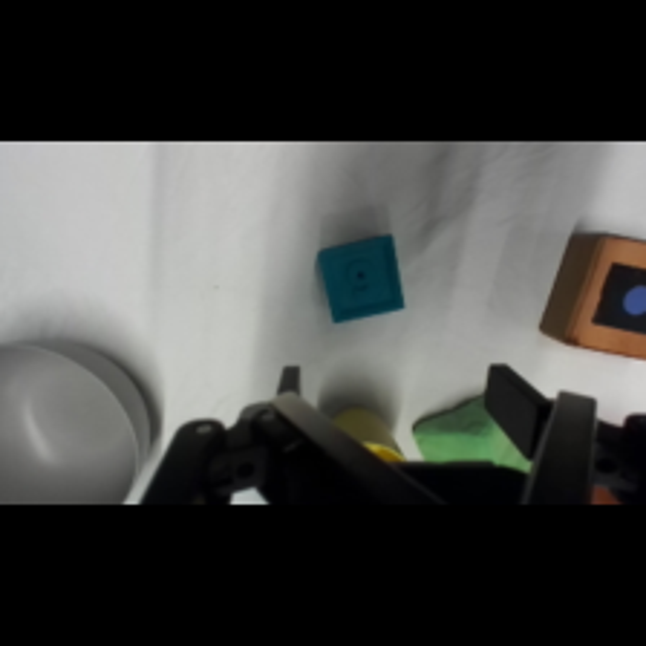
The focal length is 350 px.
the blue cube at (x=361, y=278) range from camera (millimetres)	260
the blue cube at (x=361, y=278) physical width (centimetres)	5
